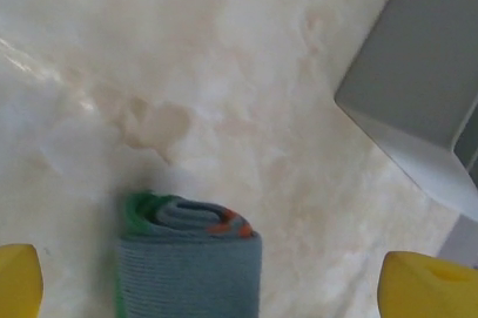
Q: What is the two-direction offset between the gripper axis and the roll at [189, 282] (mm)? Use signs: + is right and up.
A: (-8, -62)
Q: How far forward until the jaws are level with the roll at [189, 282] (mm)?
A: 55
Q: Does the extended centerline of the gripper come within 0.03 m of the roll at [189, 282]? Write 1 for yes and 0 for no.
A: 0
